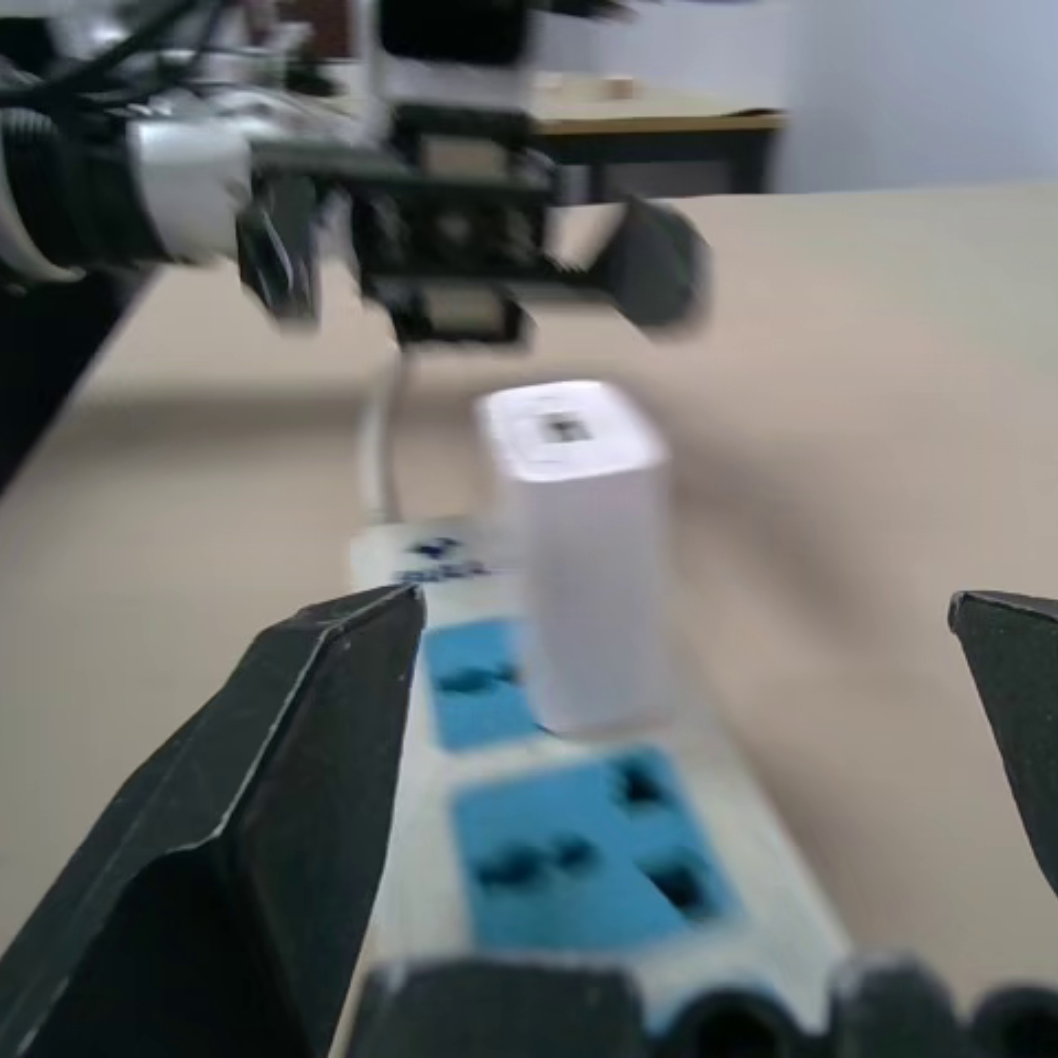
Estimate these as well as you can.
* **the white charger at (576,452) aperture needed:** 2.5 centimeters.
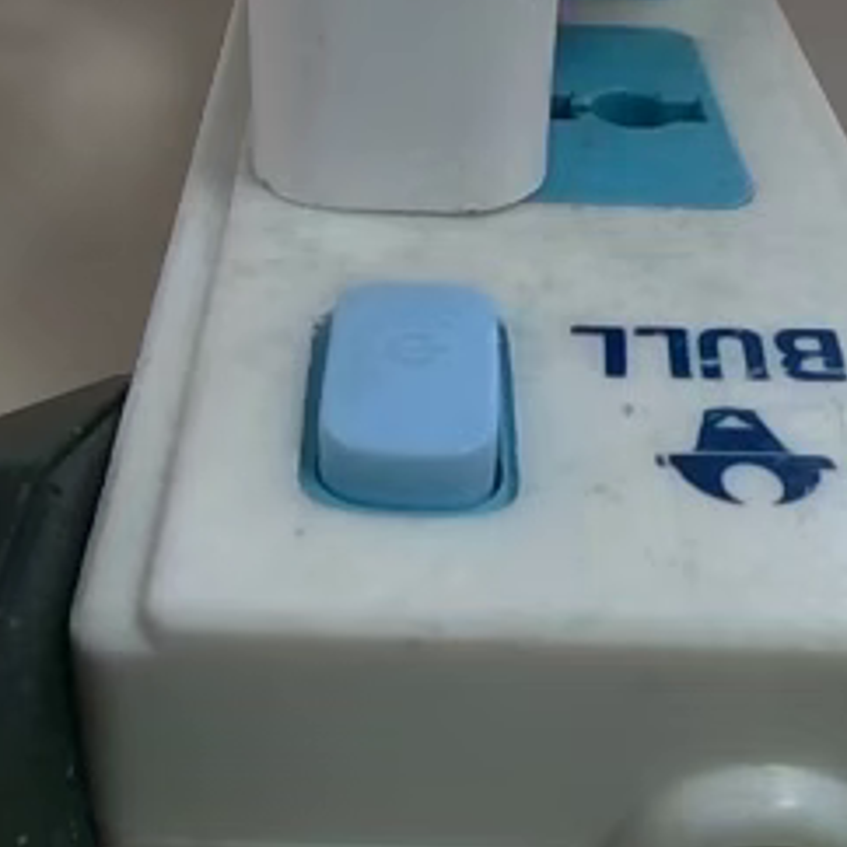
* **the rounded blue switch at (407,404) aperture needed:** 1.1 centimeters.
